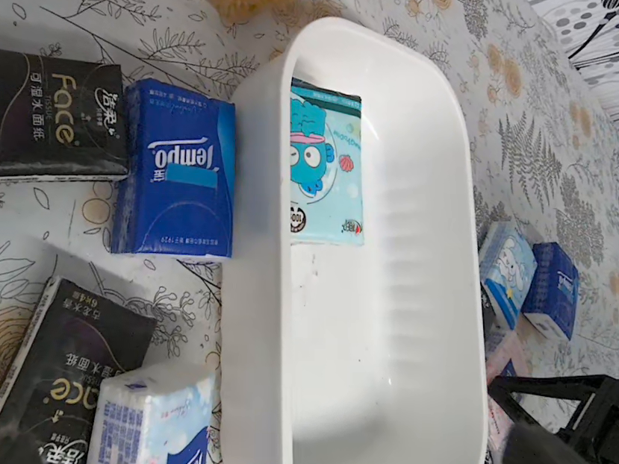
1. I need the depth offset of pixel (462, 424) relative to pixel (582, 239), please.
-33.8 cm.
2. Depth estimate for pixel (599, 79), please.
73.9 cm.
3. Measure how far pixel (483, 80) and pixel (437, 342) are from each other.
28.1 cm.
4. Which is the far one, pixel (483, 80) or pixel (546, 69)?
Pixel (546, 69).
